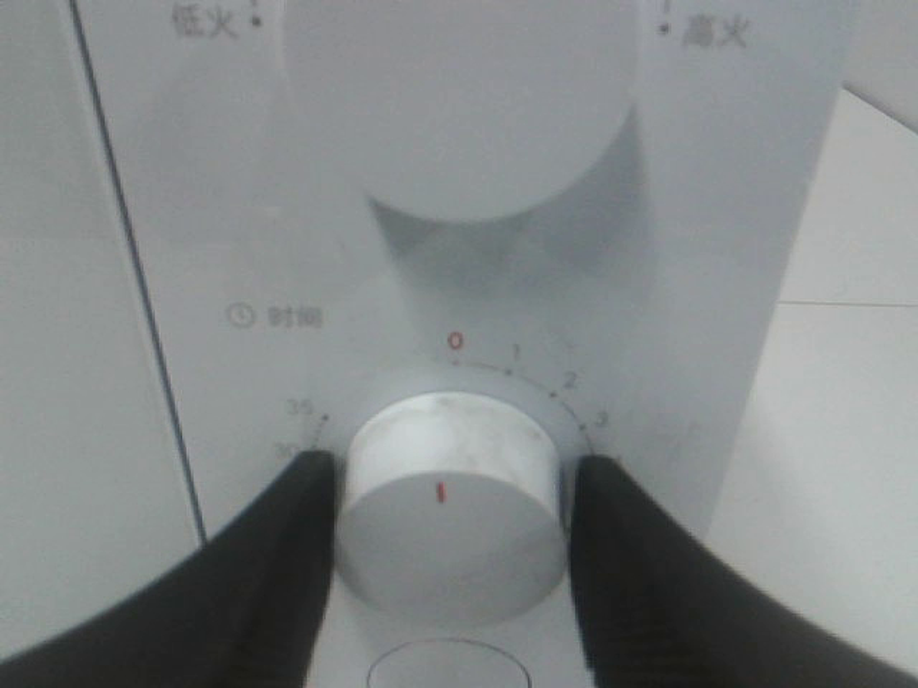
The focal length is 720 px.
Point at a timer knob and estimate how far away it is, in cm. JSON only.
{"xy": [452, 516], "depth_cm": 10.4}
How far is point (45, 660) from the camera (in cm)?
6.1
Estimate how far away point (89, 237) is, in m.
0.10
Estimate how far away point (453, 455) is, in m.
0.10
